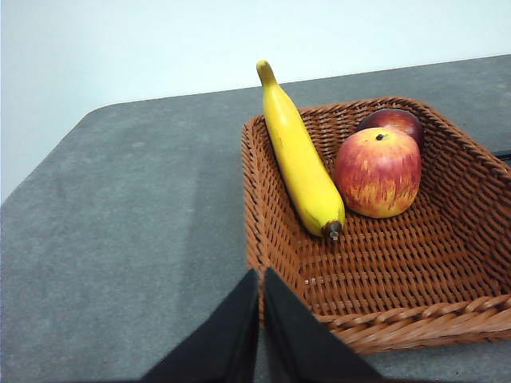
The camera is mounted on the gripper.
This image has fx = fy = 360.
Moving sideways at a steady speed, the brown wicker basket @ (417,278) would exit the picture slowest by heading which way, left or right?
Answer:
left
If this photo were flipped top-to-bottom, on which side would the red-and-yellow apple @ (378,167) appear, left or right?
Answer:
right
